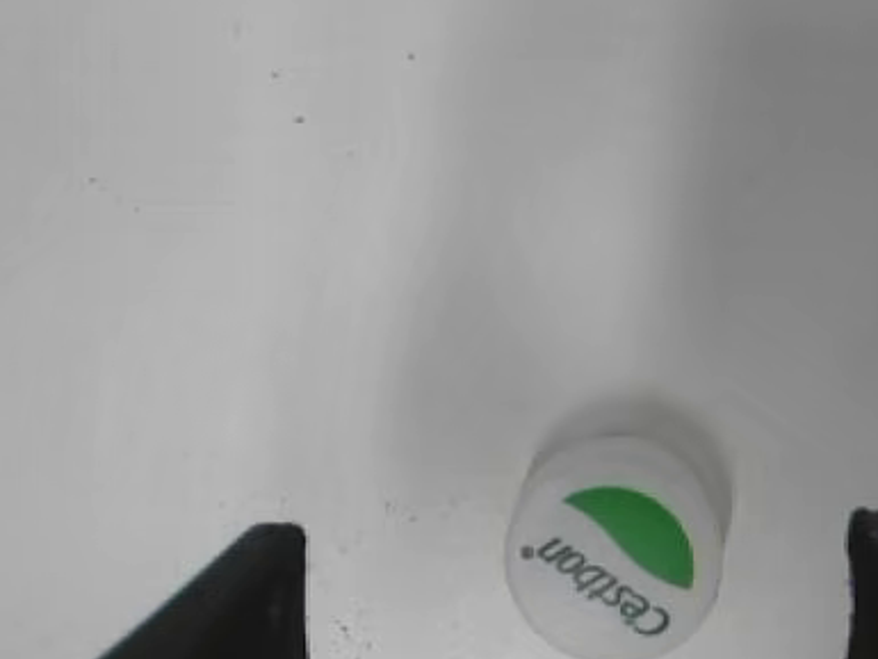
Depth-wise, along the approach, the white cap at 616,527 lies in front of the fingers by 2.8 cm.
